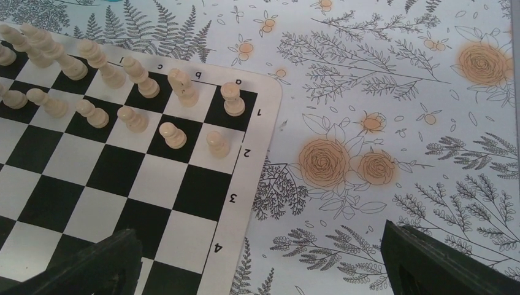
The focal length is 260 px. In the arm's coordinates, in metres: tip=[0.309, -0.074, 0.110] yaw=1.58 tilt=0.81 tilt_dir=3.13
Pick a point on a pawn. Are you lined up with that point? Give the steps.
Pawn: at (54, 107)
Going straight down, the gripper lands at: (266, 247)
Gap right in the image ~ -0.180 m
Gap up in the image ~ 0.110 m
Image right, in the arm's axes = (cos(yaw), sin(yaw)) = (cos(1.58), sin(1.58)) = (-0.009, 1.000)
Image up, in the arm's axes = (-sin(yaw), cos(yaw)) = (-1.000, -0.009)
Move = gap right * image right + gap up * image up = -0.180 * (-0.009, 1.000) + 0.110 * (-1.000, -0.009) = (-0.108, -0.181) m
Goal = tip + move = (0.309, -0.074) + (-0.108, -0.181) = (0.201, -0.255) m
Distance to move = sqrt((-0.108)**2 + (-0.181)**2) = 0.211 m
Lined up (within 0.02 m)? 0.211 >= 0.02, so no
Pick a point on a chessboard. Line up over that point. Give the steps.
Chessboard: at (94, 181)
Going straight down, the gripper lands at: (266, 247)
Gap right in the image ~ -0.136 m
Gap up in the image ~ 0.047 m
Image right, in the arm's axes = (cos(yaw), sin(yaw)) = (cos(1.58), sin(1.58)) = (-0.009, 1.000)
Image up, in the arm's axes = (-sin(yaw), cos(yaw)) = (-1.000, -0.009)
Move = gap right * image right + gap up * image up = -0.136 * (-0.009, 1.000) + 0.047 * (-1.000, -0.009) = (-0.046, -0.136) m
Goal = tip + move = (0.309, -0.074) + (-0.046, -0.136) = (0.263, -0.210) m
Distance to move = sqrt((-0.046)**2 + (-0.136)**2) = 0.144 m
Lined up to begin with (within 0.02 m)? 0.144 >= 0.02, so no
